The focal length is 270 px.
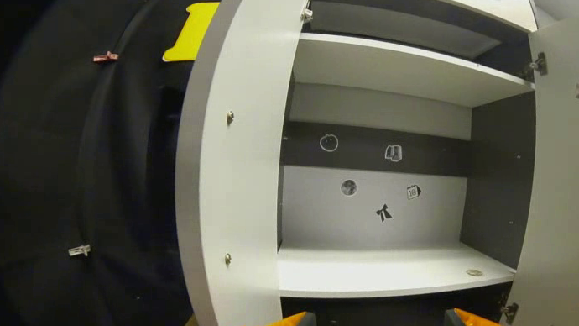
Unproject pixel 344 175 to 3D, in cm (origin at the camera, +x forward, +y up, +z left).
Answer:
(65.8, -3.4, -13.6)

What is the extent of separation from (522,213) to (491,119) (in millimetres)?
292

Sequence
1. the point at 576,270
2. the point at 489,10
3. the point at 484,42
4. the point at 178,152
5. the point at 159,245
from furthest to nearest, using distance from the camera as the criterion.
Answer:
the point at 159,245 → the point at 484,42 → the point at 489,10 → the point at 576,270 → the point at 178,152

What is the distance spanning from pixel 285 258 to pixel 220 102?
0.44 m

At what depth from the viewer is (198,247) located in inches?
5.45

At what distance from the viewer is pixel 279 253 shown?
21.55 inches

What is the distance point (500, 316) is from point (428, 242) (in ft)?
1.04

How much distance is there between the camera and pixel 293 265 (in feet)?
1.56

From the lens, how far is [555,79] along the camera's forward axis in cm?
28.6

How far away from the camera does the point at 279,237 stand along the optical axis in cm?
61.0

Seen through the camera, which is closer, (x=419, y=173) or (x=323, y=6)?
(x=323, y=6)

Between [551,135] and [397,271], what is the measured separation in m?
0.42

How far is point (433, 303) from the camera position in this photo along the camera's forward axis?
1.765 feet

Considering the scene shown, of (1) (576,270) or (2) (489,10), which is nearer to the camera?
(1) (576,270)

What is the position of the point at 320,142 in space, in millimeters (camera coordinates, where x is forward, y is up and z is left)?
(666, 58, -77)

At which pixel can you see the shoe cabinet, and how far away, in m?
(388, 270), 0.444 m

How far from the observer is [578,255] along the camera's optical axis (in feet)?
0.64

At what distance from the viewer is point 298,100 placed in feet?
2.22
